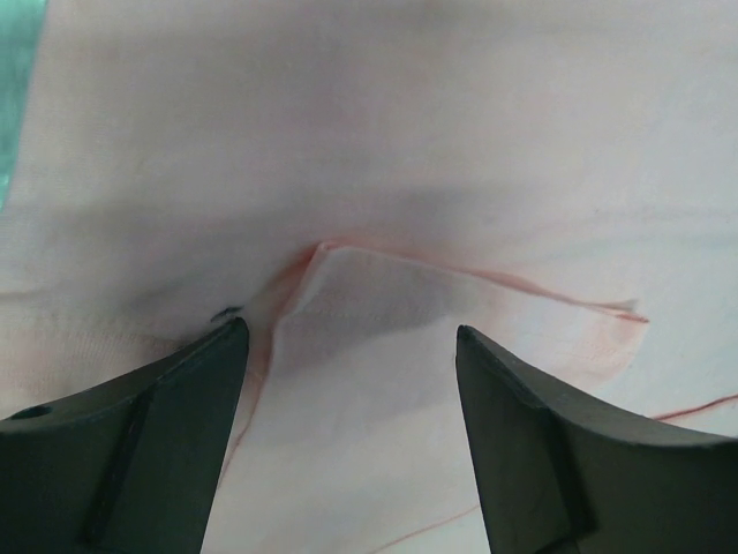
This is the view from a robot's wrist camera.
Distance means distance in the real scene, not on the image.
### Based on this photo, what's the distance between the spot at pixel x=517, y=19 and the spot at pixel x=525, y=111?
about 2.9 cm

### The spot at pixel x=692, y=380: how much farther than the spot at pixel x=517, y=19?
about 15.0 cm

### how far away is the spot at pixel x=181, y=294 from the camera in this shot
about 14.0 cm

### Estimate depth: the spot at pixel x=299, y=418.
about 18.0 cm

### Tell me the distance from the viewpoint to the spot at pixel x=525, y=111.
about 15.5 cm

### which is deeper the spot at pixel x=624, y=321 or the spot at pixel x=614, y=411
the spot at pixel x=624, y=321

